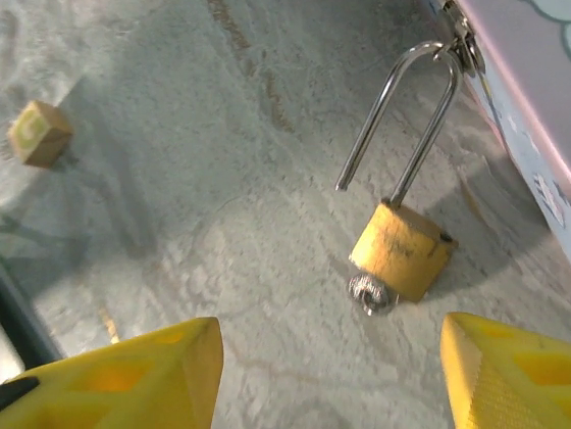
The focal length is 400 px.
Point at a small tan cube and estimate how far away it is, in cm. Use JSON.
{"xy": [39, 133], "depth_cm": 23.2}
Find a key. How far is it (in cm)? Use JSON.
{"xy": [370, 294], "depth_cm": 15.3}
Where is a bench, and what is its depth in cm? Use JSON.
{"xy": [205, 144], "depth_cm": 19.9}
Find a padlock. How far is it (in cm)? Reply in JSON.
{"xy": [400, 249], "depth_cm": 13.4}
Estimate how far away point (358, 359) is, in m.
0.150
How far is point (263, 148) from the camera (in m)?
0.185
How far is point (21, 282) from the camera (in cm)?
23.6
